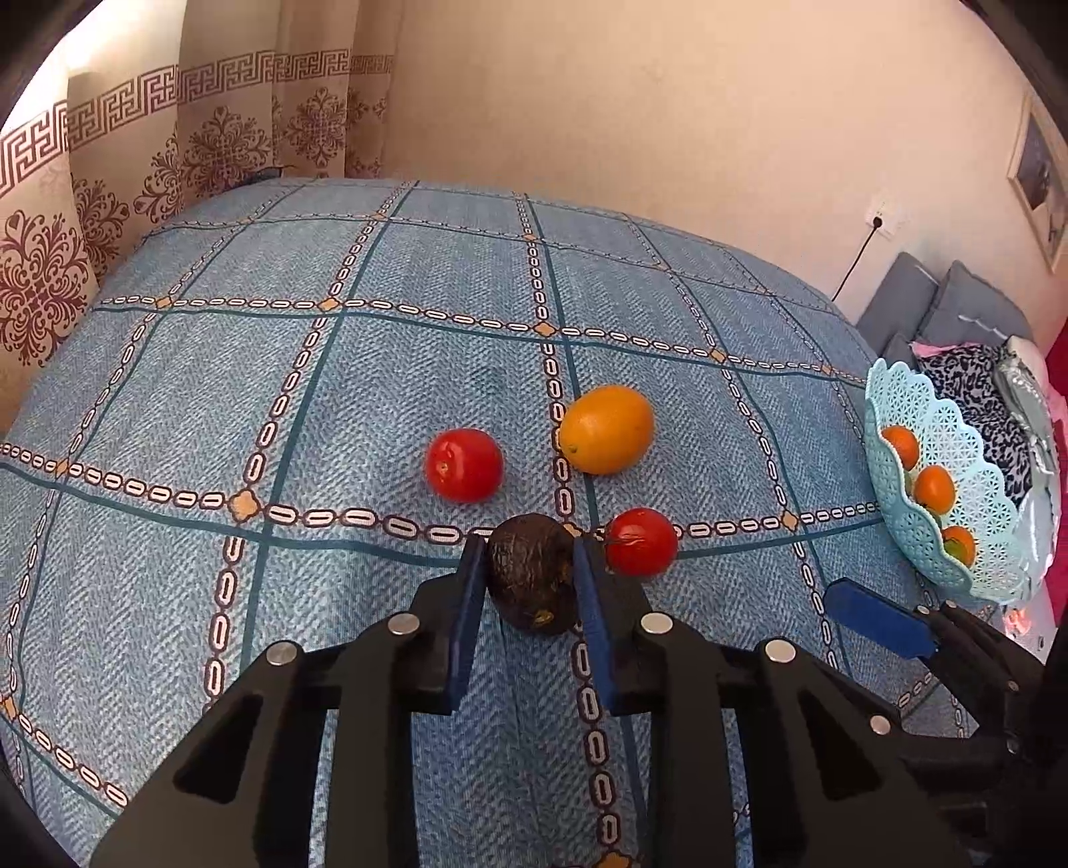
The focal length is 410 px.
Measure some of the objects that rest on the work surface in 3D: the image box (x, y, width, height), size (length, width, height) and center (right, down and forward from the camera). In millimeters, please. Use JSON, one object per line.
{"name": "red cherry tomato", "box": [425, 429, 78, 74], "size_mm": [28, 21, 20], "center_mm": [-25, 13, 149]}

